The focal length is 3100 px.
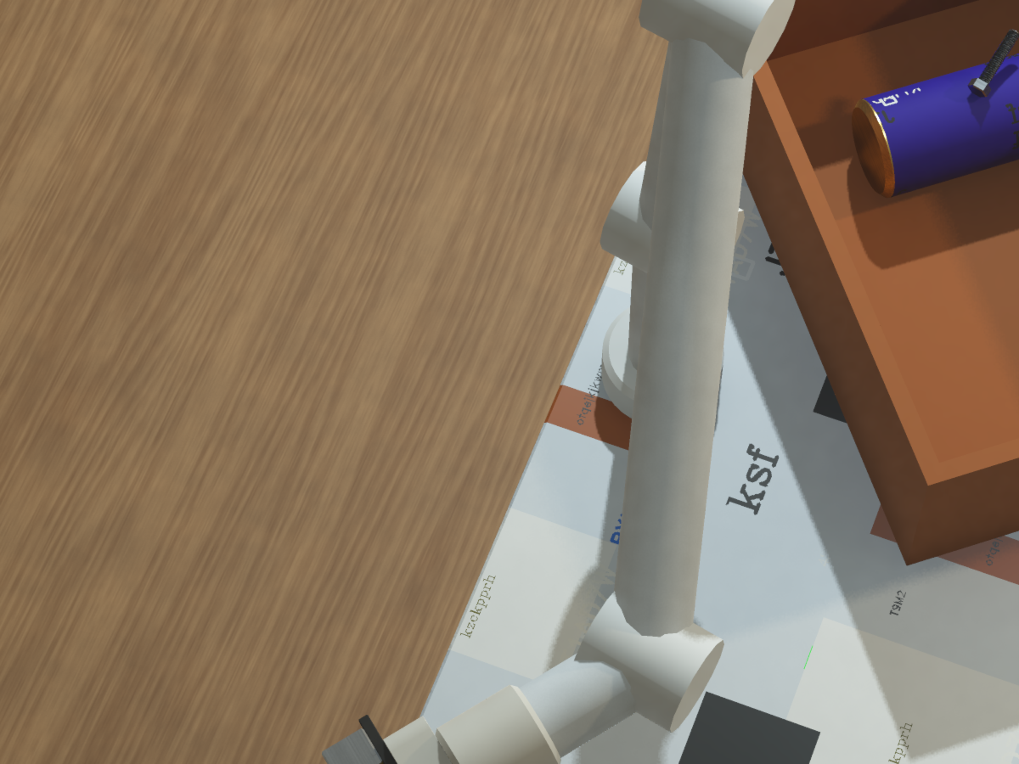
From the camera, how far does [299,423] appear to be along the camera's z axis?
278.2cm

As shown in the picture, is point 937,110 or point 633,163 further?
point 633,163

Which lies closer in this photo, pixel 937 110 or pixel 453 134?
pixel 937 110

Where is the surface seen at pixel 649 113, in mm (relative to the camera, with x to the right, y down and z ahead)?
(131, -253, 2921)

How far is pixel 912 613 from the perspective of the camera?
189.7 cm

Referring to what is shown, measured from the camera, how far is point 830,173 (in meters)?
2.031

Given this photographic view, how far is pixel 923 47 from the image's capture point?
207.3 cm

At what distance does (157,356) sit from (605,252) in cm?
42.1

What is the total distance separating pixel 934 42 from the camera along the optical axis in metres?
2.074

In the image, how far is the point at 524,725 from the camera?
5.484 ft

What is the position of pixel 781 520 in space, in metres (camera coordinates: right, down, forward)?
(0.169, 0.086, 1.925)

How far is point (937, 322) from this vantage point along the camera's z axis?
198.2 cm

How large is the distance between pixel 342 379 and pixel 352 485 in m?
0.105

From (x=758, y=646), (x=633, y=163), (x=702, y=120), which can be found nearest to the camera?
(x=702, y=120)

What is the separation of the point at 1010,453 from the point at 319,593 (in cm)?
101.7

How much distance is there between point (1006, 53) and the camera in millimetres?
1977

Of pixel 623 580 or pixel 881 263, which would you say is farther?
pixel 881 263

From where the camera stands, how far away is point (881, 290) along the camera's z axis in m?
1.992

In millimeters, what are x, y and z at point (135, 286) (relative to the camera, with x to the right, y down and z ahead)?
(-343, -88, 2845)

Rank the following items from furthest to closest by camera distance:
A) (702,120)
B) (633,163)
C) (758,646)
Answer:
(633,163)
(758,646)
(702,120)

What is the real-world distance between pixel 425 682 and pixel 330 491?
20.0 centimetres

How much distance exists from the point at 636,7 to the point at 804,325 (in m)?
1.042

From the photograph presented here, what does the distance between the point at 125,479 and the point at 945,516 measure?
1085 mm
